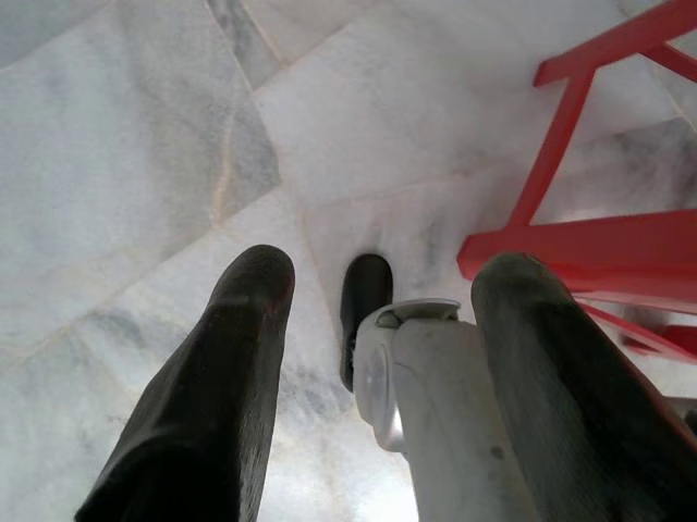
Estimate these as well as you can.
Which one is more in the foreground, pixel 277,277 or pixel 639,71?
Answer: pixel 277,277
Which one is more in the foreground, pixel 367,384 or pixel 608,182?
Answer: pixel 367,384
Not the pixel distance, the real one: how far is pixel 639,71 from pixel 85,360?
Answer: roughly 91.3 cm
camera to pixel 363,243 distance pls
Answer: roughly 63.7 cm
Pixel 85,360 is how far from the camera?
Answer: roughly 63.3 cm
Give an estimate of the distance between pixel 363,243 and pixel 222,179.
Answer: roughly 21.7 cm
What's the range from the camera to pixel 222,179?
Answer: roughly 62.4 cm
